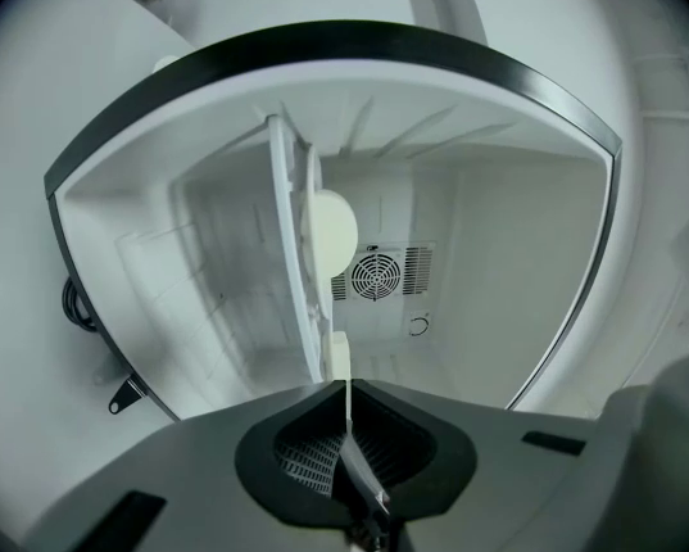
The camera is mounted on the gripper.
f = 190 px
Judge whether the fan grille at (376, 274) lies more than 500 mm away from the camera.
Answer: No.
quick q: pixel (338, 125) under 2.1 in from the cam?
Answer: No.
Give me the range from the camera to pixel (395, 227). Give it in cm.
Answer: Maybe 28.9 cm.
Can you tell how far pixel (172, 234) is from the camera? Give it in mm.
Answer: 184 mm, roughly.
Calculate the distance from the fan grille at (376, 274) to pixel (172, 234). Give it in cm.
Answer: I'd say 28.5 cm.
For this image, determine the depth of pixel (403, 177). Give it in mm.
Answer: It's about 257 mm away.
